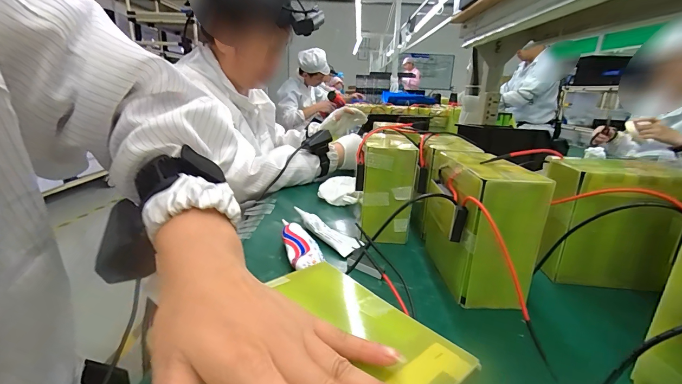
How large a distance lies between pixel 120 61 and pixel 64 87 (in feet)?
0.127

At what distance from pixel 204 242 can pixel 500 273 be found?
302 mm

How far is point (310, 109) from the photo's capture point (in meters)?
2.570

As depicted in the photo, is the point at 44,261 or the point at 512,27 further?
the point at 512,27

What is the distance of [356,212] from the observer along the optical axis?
641 millimetres

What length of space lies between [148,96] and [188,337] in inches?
7.40

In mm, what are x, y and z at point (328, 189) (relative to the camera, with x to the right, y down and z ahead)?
(-24, -5, 663)

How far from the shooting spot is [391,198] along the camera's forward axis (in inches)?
19.27

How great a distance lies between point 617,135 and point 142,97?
6.420 ft

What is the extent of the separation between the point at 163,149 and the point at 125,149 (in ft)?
0.081

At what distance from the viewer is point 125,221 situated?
10.65 inches

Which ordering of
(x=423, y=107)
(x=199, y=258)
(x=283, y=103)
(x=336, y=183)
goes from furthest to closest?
(x=283, y=103) > (x=423, y=107) > (x=336, y=183) > (x=199, y=258)

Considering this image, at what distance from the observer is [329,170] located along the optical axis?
0.828 m

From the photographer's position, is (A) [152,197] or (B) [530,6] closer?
(A) [152,197]

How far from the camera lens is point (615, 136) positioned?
5.045ft

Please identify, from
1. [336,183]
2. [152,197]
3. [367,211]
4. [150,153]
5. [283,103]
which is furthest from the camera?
[283,103]

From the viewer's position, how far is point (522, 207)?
32.7cm

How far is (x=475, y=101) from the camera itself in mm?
1255

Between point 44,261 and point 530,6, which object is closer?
point 44,261

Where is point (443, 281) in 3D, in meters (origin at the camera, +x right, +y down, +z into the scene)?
(0.130, 0.114, 0.424)

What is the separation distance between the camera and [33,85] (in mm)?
208

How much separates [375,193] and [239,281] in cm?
32.6

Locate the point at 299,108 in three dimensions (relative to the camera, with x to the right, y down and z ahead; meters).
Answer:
(-0.313, -0.628, 2.509)
